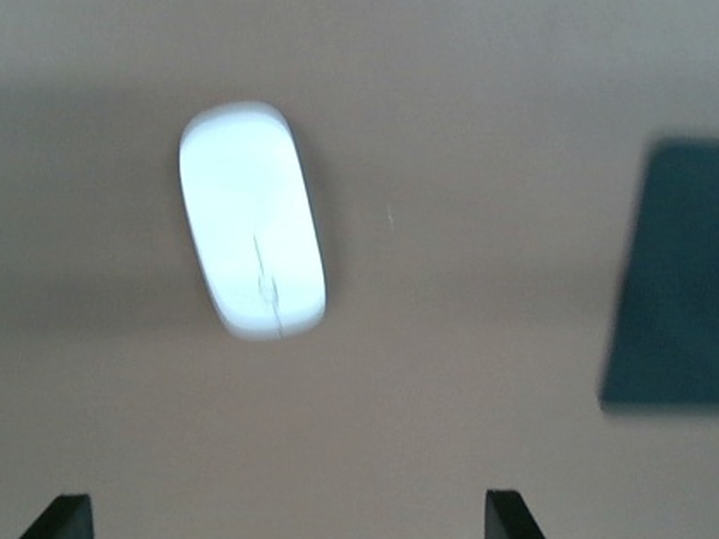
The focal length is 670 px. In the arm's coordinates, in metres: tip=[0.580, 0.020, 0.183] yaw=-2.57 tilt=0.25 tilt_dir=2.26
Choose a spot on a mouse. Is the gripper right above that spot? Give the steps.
Mouse: pixel (252, 242)
Spot straight below the gripper: (302, 256)
Gap right in the picture: about -0.025 m
Gap up in the picture: about 0.008 m
Picture right, in the arm's axes = (cos(yaw), sin(yaw)) = (cos(-2.57), sin(-2.57)) = (-0.841, -0.541)
Picture up, in the arm's axes = (-sin(yaw), cos(yaw)) = (0.541, -0.841)
Move = gap right * picture right + gap up * picture up = -0.025 * (-0.841, -0.541) + 0.008 * (0.541, -0.841) = (0.025, 0.007) m
New position = tip + move = (0.580, 0.020) + (0.025, 0.007) = (0.605, 0.027) m
Length of the move = sqrt(0.025^2 + 0.007^2) = 0.026 m
Lined up (within 0.02 m)? 0.026 >= 0.02, so no
